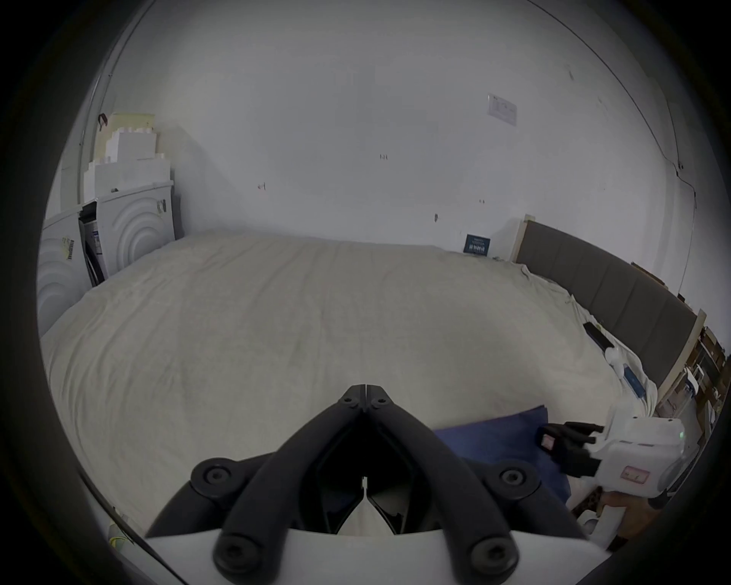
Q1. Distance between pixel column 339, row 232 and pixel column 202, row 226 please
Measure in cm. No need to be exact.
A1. Approx. 89 centimeters

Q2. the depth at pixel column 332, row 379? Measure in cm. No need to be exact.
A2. Approx. 32 centimeters

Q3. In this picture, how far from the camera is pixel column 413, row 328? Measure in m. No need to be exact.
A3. Approx. 0.47 meters

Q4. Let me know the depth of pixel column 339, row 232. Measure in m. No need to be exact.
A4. Approx. 1.15 meters

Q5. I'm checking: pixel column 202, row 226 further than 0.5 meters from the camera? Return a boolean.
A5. True

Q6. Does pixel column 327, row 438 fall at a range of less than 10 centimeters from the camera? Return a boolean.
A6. True

